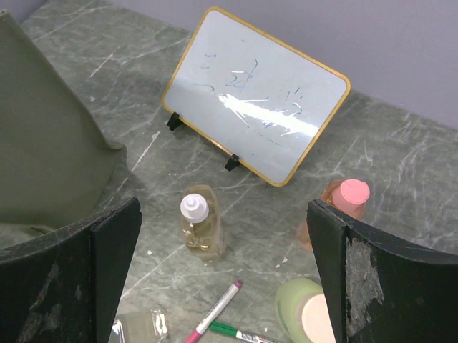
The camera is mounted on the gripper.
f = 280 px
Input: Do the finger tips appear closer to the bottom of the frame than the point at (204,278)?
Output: Nope.
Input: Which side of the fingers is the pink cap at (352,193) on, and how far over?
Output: Right by 128 mm.
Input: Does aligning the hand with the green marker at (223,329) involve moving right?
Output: Nope.
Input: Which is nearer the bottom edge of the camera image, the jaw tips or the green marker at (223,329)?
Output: The green marker at (223,329).
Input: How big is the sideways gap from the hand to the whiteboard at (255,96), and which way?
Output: Right by 38 mm.
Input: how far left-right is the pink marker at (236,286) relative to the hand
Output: Right by 6 mm.
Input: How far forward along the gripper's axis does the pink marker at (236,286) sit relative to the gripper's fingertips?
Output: Around 57 mm.
